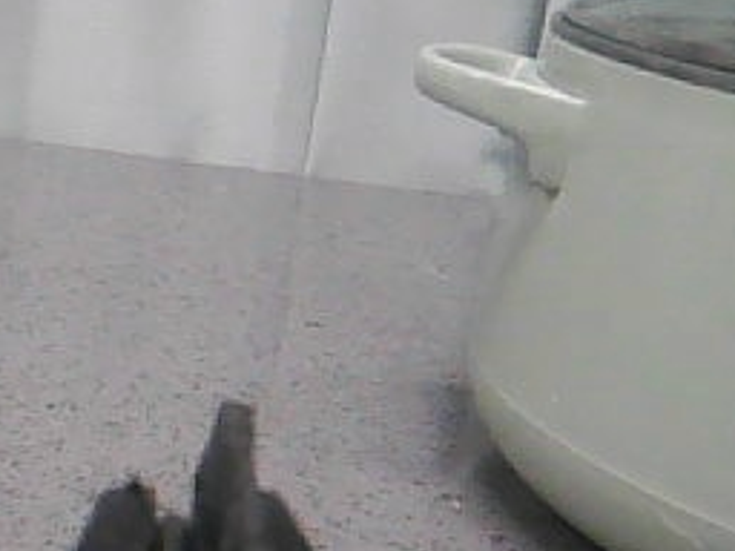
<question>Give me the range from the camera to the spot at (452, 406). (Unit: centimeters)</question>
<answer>Close to 48.2 centimeters.</answer>
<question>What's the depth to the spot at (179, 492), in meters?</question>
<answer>Depth: 0.383 meters.</answer>
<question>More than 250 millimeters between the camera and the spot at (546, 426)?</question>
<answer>yes</answer>
